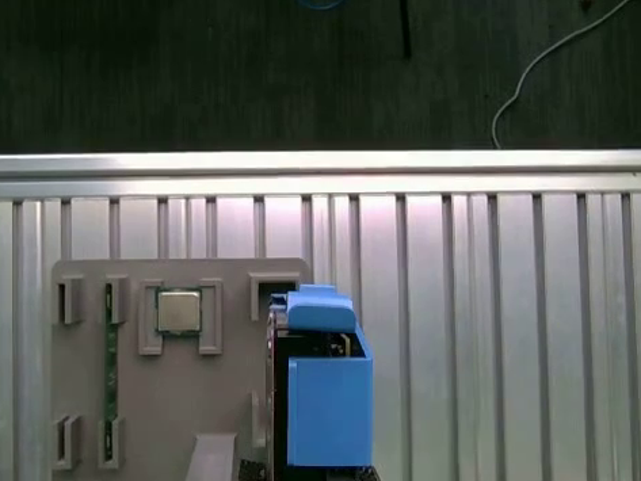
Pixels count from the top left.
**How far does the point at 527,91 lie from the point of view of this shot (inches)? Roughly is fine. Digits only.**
54

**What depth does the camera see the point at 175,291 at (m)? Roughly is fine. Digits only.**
0.41

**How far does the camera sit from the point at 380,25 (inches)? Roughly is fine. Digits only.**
52

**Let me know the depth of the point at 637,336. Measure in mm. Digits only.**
477

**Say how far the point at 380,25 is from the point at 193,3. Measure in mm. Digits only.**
452

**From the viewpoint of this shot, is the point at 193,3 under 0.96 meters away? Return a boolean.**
False

